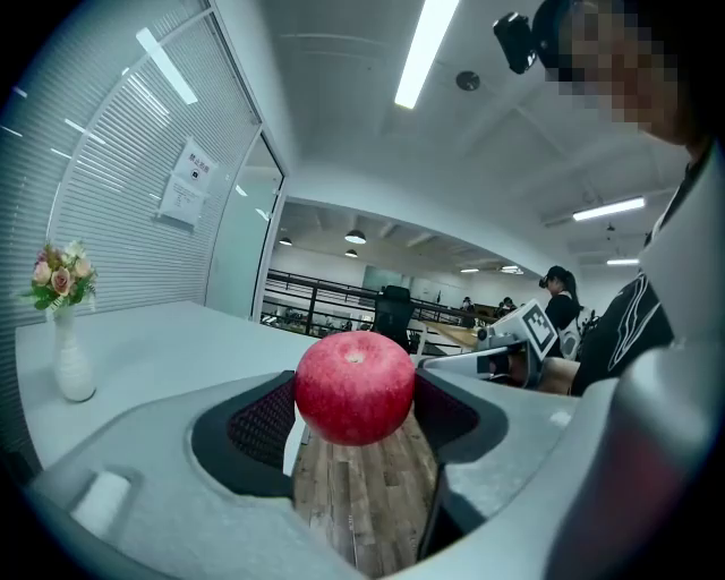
Operator: Estimate the camera's range to the apple @ x=355, y=387. Measure in feet. Just the number.
Robot: 0.2
Operator: Compute the depth of the spot at x=352, y=187 in camera coordinates. Measure in feet. Just the number.
Robot: 7.5
Operator: Depth to the spot at x=335, y=254, please. Measure in feet. Just the number.
Robot: 14.5
Operator: Let me check the distance from the apple @ x=355, y=387 to the spot at x=263, y=165. Measure in feet. Just the number.
Robot: 7.3
Operator: So which is further, the spot at x=263, y=165 or the spot at x=264, y=239?
Robot: spot at x=264, y=239
Operator: What's the z-distance of the spot at x=401, y=198 from the camera? Measure in feet. Just the number.
Robot: 7.7
Operator: Range to the spot at x=257, y=310? Measure in feet. Just the number.
Robot: 6.9
Operator: I need the actual distance from the spot at x=401, y=198 to the spot at x=264, y=239, not the on-screen one. Measure in feet. Just the number.
Robot: 6.6
